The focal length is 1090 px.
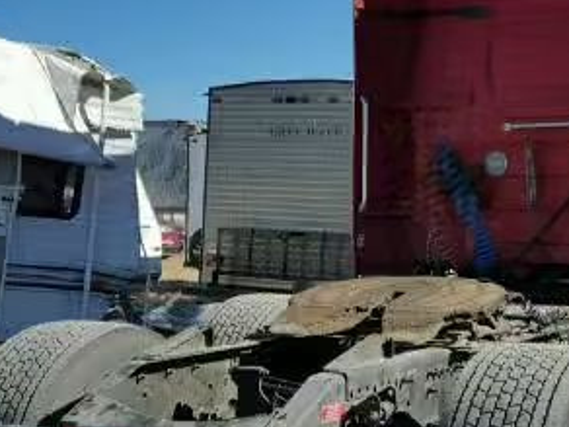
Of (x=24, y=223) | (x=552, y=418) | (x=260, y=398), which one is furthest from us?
(x=24, y=223)

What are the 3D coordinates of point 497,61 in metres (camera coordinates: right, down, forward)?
(1.34, -0.96, 6.78)

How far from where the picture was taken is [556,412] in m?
3.54

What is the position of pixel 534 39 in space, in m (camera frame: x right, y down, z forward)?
(1.55, -1.08, 6.68)

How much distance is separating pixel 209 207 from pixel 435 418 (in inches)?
437

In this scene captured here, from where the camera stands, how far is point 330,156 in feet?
47.2

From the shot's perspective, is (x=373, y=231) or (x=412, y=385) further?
(x=373, y=231)

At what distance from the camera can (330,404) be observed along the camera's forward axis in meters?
3.61

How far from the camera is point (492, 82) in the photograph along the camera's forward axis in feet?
22.3

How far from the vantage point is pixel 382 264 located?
7125 mm

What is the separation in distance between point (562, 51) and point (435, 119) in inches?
36.2

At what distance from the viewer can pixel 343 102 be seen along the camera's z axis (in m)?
14.3

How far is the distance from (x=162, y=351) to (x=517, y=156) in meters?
3.07

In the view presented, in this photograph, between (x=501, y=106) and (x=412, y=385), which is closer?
(x=412, y=385)

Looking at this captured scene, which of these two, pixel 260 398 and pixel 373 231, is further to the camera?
pixel 373 231

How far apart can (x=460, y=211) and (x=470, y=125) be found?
549 mm

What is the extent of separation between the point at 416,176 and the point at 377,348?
2959 mm

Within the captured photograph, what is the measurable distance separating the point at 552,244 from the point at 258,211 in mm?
8376

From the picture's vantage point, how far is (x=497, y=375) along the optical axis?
3775mm

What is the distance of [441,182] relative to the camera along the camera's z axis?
6.97 m

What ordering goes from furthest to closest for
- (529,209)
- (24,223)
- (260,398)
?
(24,223) > (529,209) > (260,398)

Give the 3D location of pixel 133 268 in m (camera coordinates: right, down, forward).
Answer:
(-1.34, 0.48, 9.91)

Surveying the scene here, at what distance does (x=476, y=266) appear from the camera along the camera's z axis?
6844 millimetres
